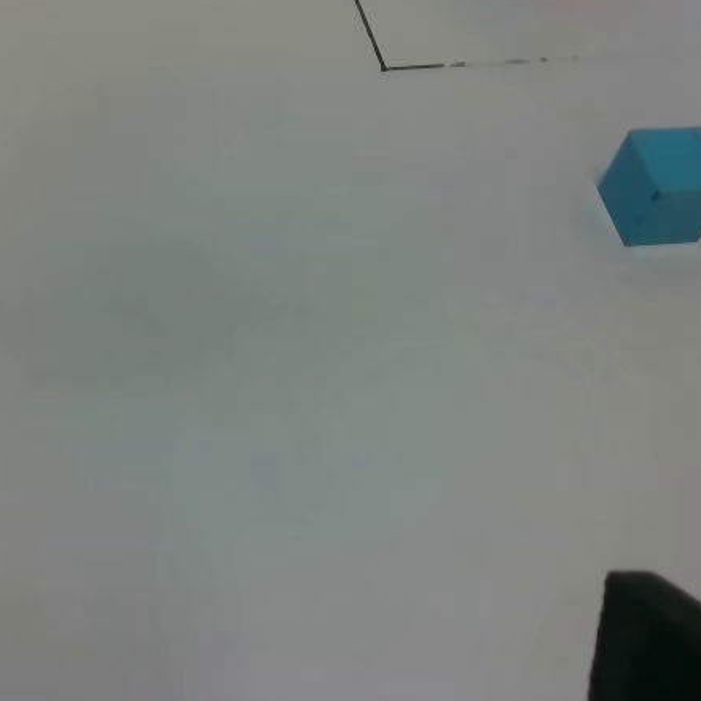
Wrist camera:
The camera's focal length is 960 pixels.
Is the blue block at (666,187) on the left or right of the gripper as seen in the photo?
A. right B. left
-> A
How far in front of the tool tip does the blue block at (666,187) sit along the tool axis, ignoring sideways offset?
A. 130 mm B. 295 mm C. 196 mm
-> B
